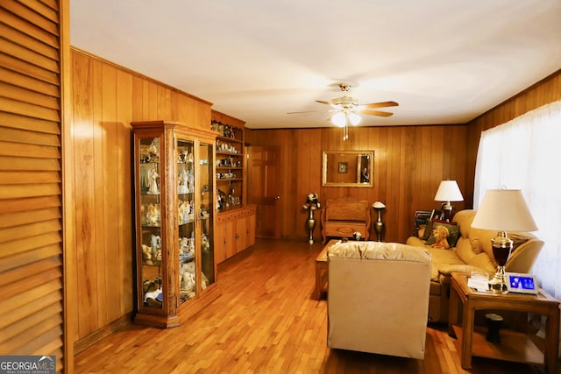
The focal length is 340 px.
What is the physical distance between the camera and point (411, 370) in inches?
99.0

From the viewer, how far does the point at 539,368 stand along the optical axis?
2537 millimetres

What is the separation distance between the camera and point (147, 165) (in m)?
3.26

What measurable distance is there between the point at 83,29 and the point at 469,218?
4525mm

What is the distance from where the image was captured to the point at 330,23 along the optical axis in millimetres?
2152

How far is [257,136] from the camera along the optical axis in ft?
24.2

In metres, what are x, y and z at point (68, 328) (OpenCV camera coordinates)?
(-0.69, 0.47, 1.13)

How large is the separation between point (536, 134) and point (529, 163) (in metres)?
0.32

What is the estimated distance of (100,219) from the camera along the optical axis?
9.68 feet

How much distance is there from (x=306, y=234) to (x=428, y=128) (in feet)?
10.3

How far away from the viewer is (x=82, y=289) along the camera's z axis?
109 inches

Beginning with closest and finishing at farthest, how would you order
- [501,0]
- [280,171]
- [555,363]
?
[501,0], [555,363], [280,171]

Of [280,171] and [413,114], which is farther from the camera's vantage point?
[280,171]

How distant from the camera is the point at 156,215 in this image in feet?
10.7

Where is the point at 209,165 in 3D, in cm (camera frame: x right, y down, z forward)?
(-80, -25, 389)

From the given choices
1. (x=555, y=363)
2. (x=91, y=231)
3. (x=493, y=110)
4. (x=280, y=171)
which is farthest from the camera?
(x=280, y=171)

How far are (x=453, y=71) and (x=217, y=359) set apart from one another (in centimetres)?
319

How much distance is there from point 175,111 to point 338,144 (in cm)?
380

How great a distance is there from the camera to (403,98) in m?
4.30

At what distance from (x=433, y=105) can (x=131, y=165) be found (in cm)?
391

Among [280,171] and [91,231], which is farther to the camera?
[280,171]

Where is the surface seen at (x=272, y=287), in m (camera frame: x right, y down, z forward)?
(-0.10, 1.26, 4.31)

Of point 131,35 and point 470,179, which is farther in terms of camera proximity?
point 470,179
